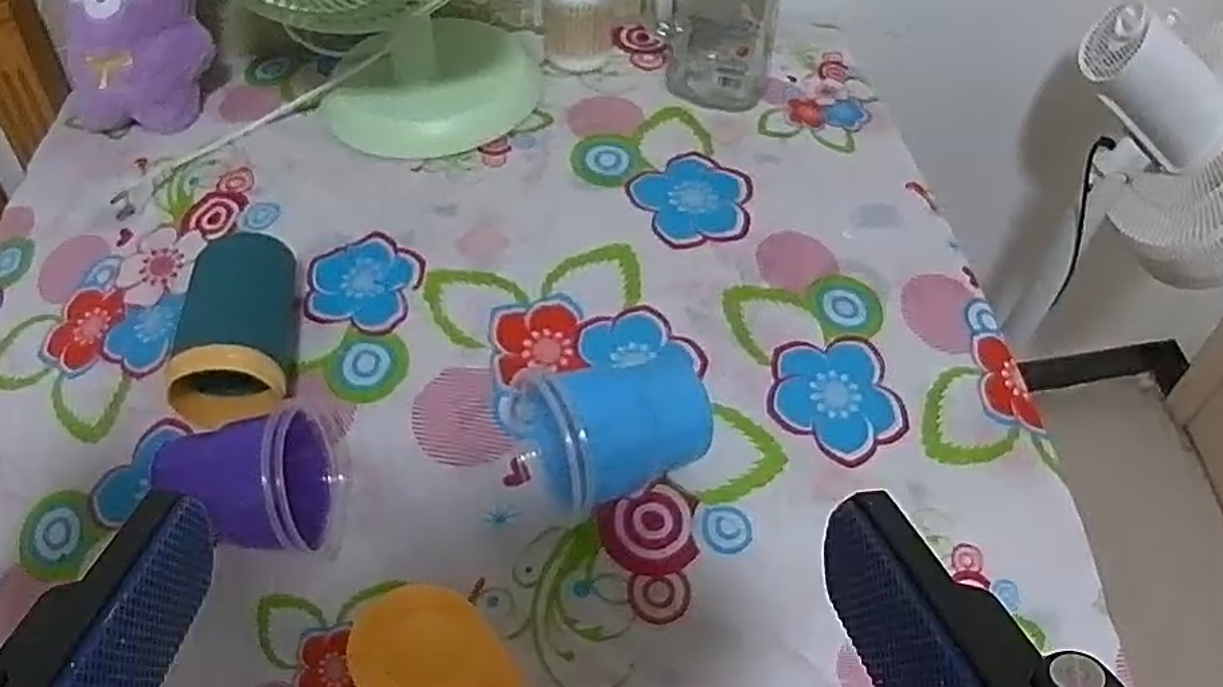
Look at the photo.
Claim one: the purple plush toy sits left of the orange cup @ (437, 679). Claim two: the purple plush toy sits right of the orange cup @ (437, 679). Which claim is true, the second claim or the first claim?
The first claim.

Swinging the camera right or left would put the purple plush toy closer to the centre of view. Which is it?
Left.

In the camera image, which one lacks the other on its right side: the blue cup @ (601, 436) or the purple cup @ (272, 479)?
The blue cup.

Is the list [the blue cup @ (601, 436), the purple cup @ (272, 479)] already sorted by image x from largest to smallest, with x growing rightward?
Yes.

If the lens is focused on the blue cup @ (601, 436), should I tell the photographer to turn the focus nearer or farther to sharpen the purple plush toy?
Farther.

With one ping from a sonar on the camera, would it pick up the echo off the purple plush toy after the one off the blue cup @ (601, 436)?
Yes.

